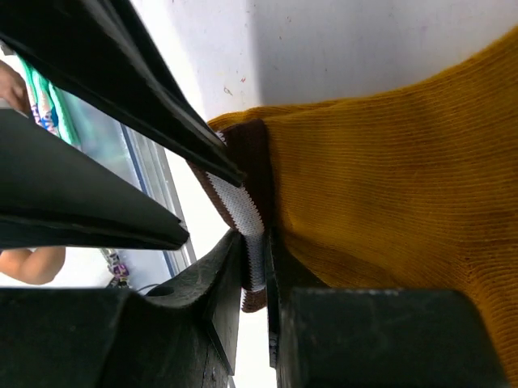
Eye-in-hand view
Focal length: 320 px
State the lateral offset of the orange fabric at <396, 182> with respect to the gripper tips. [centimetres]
right: 4.1 centimetres
